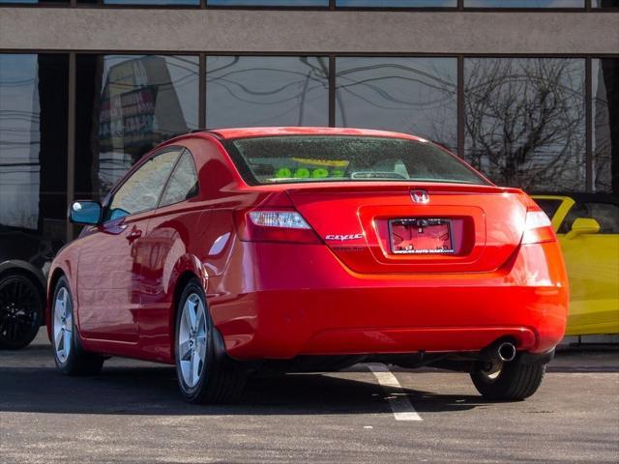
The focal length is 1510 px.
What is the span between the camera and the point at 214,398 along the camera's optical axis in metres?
8.03

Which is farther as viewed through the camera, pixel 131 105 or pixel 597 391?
pixel 131 105

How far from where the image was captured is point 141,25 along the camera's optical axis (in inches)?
721

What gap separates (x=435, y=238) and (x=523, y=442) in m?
1.31

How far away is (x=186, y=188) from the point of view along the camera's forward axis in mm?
8594

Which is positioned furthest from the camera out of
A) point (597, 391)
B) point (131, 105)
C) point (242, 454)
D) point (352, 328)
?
point (131, 105)

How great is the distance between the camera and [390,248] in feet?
24.9

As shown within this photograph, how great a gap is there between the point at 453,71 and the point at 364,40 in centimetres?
117

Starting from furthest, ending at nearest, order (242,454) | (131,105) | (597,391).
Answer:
1. (131,105)
2. (597,391)
3. (242,454)

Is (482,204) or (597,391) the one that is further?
(597,391)

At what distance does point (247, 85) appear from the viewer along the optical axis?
18.5m

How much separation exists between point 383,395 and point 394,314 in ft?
4.80

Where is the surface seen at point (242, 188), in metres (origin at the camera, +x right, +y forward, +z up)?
(-0.35, 7.87, 0.22)

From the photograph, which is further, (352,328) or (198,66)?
(198,66)

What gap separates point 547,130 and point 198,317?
1104cm

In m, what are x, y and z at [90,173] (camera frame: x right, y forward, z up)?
(-2.64, 18.20, 0.71)

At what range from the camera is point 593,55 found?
1853 centimetres

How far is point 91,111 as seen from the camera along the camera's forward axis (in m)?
18.4

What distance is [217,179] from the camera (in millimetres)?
8188

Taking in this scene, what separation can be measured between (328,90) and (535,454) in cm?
1250

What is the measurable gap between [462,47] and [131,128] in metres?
4.16

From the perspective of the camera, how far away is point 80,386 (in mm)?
9516

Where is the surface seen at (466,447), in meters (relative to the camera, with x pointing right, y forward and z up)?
(0.69, 6.61, -0.94)
